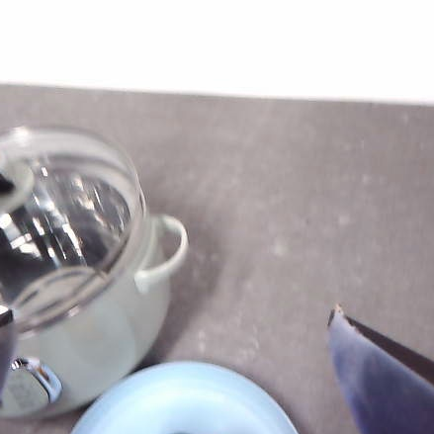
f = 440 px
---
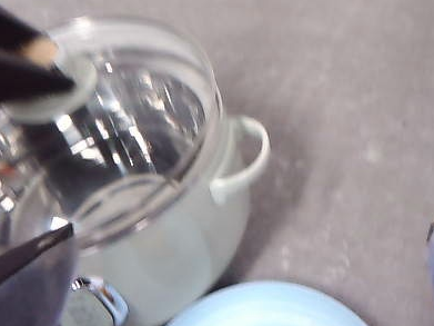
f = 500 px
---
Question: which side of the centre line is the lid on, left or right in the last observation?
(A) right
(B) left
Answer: (B) left

